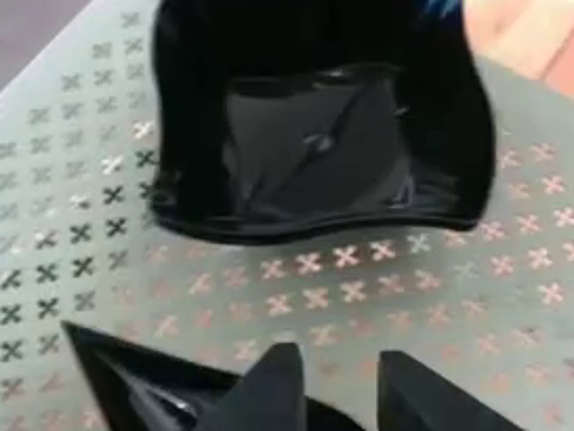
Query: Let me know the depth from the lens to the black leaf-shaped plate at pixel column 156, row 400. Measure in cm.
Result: ~16.9 cm.
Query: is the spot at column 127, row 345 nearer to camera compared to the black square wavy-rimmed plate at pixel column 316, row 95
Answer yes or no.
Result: Yes.
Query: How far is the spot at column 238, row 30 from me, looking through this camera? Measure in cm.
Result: ~21.0 cm.
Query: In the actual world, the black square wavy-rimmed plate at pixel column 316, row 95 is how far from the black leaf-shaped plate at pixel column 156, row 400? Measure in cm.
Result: ~10.9 cm.
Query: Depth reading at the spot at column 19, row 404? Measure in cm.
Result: ~18.9 cm.
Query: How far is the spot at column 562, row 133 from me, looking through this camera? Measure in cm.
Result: ~21.8 cm.
